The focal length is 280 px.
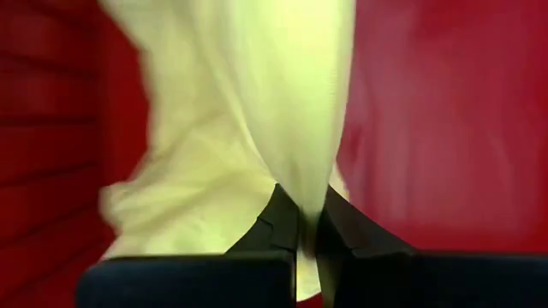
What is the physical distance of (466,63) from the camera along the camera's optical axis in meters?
0.18

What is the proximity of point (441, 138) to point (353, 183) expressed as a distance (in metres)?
0.07

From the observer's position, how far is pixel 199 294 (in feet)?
0.12

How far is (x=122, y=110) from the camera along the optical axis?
20.8cm

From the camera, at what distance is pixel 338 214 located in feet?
0.25

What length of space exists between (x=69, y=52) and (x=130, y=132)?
6.3 centimetres

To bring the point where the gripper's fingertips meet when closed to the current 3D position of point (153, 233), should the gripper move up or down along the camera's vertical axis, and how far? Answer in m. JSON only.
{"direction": "down", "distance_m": 0.037}

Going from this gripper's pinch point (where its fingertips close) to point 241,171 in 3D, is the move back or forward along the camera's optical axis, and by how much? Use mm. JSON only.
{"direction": "forward", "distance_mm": 89}

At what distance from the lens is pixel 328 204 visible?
8.3 cm

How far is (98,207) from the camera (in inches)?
8.04

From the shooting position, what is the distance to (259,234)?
66mm

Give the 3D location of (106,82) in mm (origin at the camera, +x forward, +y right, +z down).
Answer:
(205, -123, -54)

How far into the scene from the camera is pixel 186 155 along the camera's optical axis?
0.662ft

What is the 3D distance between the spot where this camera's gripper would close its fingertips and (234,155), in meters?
0.10

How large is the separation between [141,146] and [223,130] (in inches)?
2.67

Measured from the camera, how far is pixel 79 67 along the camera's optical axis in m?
0.18

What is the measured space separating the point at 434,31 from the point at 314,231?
0.17 meters

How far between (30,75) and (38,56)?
0.01 metres

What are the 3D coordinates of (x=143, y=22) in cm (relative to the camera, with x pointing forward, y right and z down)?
(19.4, -9.1, -9.3)

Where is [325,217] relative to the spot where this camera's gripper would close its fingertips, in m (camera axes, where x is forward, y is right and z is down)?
(-0.033, 0.004, -0.001)

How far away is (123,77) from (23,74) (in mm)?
64

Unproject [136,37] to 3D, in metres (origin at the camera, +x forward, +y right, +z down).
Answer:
(0.198, -0.098, -0.084)
